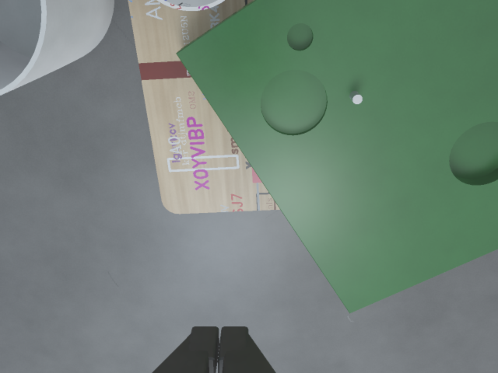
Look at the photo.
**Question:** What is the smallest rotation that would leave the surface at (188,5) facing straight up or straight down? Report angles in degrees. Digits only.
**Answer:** 74

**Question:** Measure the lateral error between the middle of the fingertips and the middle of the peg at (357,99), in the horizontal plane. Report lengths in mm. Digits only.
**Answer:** 79

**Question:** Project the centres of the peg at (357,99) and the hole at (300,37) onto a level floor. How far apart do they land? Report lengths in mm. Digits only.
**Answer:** 45

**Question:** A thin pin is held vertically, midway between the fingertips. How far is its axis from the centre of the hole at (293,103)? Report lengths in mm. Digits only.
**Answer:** 51

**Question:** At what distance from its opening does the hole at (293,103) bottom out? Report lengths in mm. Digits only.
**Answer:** 3

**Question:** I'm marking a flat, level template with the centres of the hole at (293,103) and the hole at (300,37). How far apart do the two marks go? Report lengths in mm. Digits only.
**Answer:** 36

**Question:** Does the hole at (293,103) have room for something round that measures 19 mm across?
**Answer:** yes

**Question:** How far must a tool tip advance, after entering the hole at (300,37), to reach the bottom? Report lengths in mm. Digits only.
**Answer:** 4

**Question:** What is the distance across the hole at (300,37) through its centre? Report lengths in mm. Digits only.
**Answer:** 14

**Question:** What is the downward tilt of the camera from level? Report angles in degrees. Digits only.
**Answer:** 64

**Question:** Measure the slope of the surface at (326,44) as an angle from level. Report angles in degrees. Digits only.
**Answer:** 0

